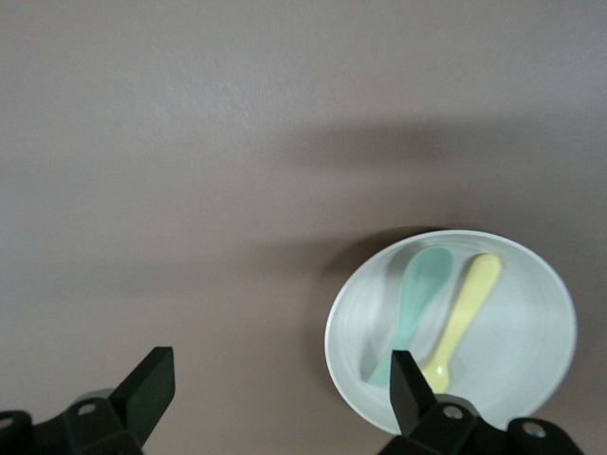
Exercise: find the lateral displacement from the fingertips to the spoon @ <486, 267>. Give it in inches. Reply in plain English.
Seen from the wrist camera, the spoon @ <486, 267> is offset from the fingertips by 6.1 in right.
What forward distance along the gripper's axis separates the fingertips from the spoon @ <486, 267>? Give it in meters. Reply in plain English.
Along the gripper's pointing direction, the spoon @ <486, 267> lies ahead of the fingertips by 0.133 m.
